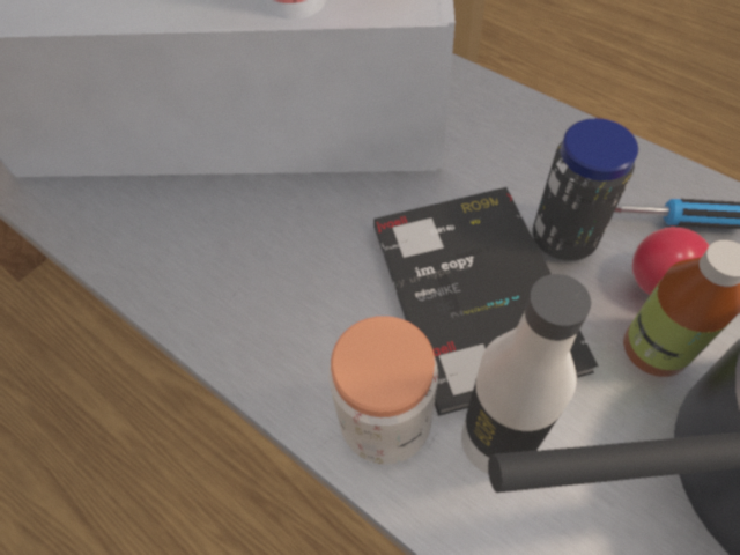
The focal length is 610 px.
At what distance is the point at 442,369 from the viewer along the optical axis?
520 millimetres

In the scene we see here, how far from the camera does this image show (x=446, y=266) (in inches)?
22.68

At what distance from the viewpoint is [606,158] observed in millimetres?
486

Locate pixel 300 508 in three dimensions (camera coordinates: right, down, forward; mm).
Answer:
(-135, 446, 1174)

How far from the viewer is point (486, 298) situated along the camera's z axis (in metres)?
0.556

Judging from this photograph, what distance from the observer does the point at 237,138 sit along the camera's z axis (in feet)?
2.047

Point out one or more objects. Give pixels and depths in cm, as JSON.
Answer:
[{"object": "bottle", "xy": [686, 311], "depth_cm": 44.4}, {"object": "screwdriver", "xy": [690, 213], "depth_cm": 58.6}, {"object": "jar", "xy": [584, 187], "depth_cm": 49.8}]

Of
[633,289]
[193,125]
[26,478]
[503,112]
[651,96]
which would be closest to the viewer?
[633,289]

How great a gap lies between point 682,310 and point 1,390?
138.3 centimetres

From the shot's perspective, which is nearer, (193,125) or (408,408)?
(408,408)

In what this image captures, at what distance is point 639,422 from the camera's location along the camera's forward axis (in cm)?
50.4

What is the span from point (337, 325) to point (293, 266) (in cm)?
8.1

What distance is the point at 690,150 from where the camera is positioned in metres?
1.620

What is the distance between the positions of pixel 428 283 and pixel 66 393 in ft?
3.506

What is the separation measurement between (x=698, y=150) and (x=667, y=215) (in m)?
1.208

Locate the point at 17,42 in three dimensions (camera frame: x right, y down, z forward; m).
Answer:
(-0.308, -0.206, 0.530)

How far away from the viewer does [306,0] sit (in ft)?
1.679

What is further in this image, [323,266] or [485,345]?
[323,266]
